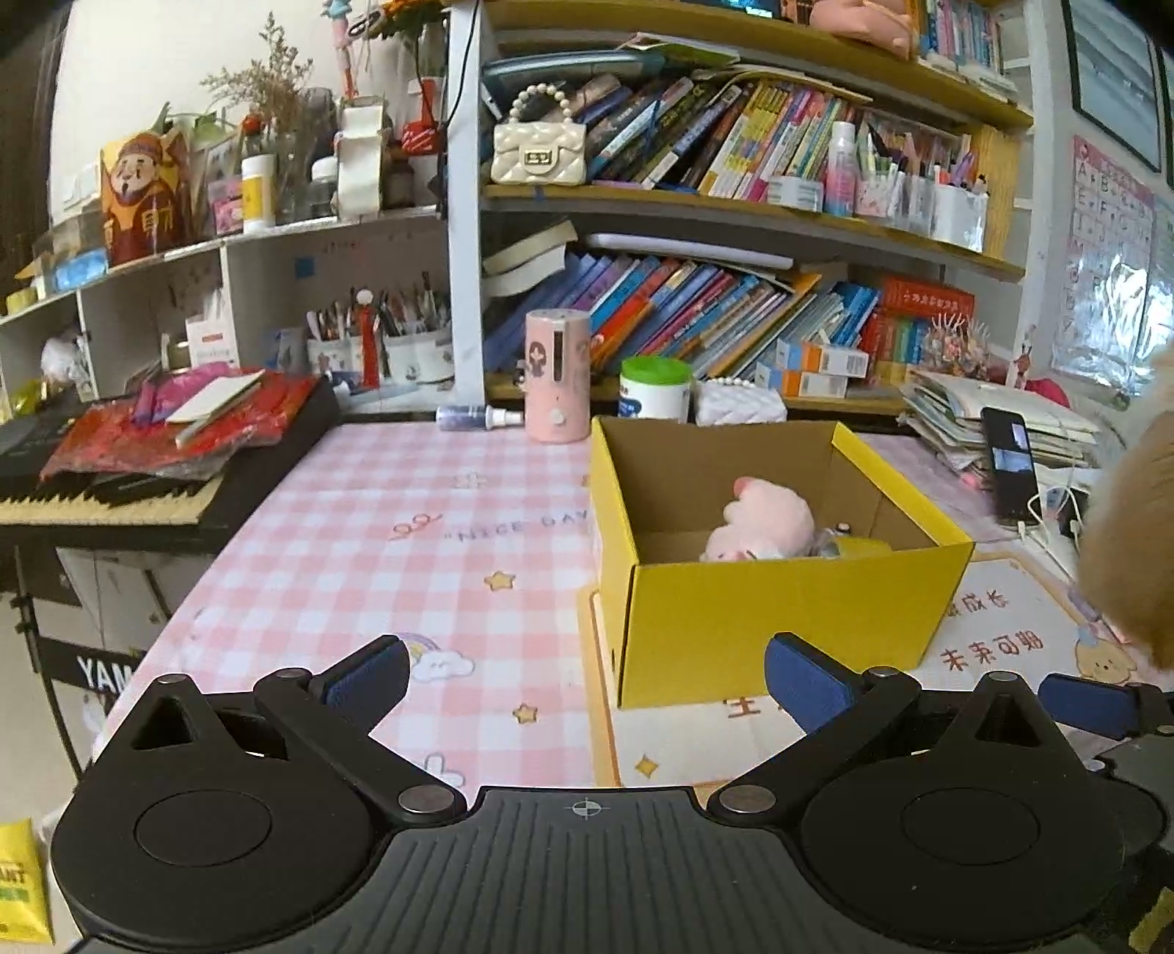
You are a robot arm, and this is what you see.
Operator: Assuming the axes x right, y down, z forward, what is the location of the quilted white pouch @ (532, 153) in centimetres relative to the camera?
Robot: (-7.4, -45.8, 60.2)
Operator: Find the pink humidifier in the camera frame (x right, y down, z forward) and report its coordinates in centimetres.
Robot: (-4.0, -18.0, 65.2)
